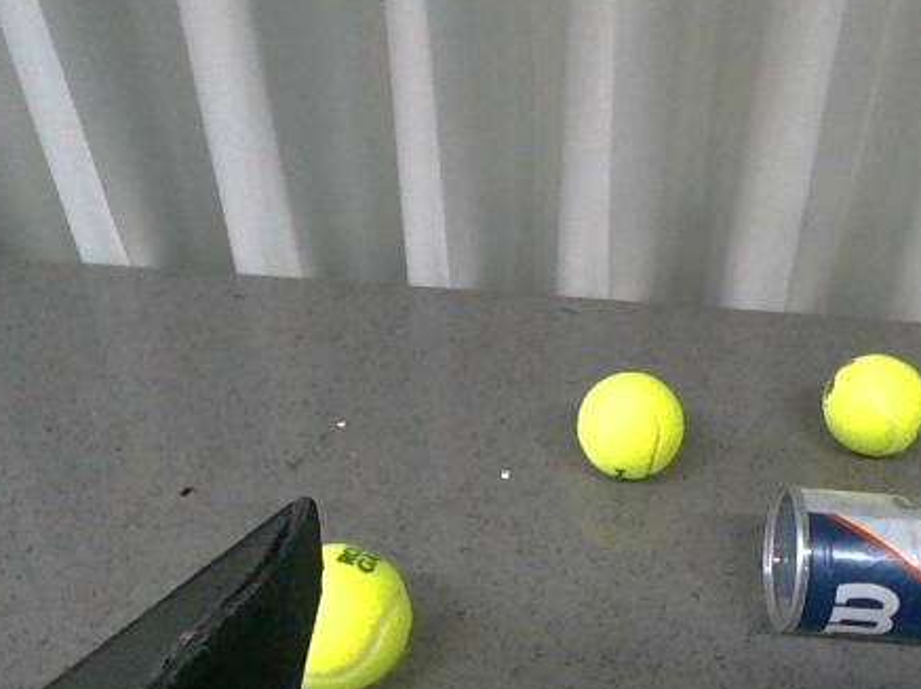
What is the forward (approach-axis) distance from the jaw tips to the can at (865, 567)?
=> Still 20.8 cm.
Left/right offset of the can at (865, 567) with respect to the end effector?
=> From here, 12.2 cm right.
